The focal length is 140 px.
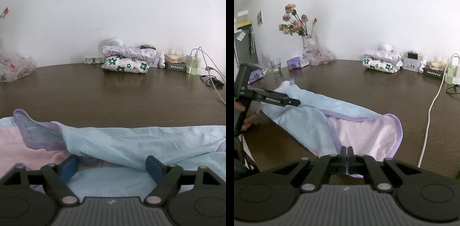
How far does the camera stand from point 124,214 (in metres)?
0.05

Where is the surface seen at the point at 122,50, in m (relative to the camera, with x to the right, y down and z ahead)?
(0.033, -0.219, 0.467)

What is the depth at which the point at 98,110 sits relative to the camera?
0.918 ft

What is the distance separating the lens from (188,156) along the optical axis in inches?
6.35

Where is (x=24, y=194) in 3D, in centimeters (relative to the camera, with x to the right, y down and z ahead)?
(-4.4, 4.0, 5.3)

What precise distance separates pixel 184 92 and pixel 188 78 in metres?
0.22

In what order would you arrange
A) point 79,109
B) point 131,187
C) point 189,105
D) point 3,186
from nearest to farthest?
1. point 3,186
2. point 131,187
3. point 79,109
4. point 189,105

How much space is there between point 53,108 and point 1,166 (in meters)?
0.17

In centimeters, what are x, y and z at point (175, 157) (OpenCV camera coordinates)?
(7.8, 5.4, 15.9)

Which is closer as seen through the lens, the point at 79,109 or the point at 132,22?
the point at 79,109

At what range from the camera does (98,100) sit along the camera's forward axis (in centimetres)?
31.6

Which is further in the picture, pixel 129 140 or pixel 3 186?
pixel 129 140

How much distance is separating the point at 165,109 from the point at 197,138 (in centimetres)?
10.8

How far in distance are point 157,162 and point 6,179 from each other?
0.12 meters

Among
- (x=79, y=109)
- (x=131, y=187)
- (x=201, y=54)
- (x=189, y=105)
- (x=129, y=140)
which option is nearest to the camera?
(x=131, y=187)

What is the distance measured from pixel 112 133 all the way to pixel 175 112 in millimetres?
157

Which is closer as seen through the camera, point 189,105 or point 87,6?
point 189,105

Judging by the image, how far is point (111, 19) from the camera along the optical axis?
1.952ft

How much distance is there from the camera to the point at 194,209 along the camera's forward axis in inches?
1.74

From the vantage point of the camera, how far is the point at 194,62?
1.922 feet

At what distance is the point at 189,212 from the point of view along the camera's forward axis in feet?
0.14

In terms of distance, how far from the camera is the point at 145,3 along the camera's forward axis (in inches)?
21.56

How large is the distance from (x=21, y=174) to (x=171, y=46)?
31.98 inches
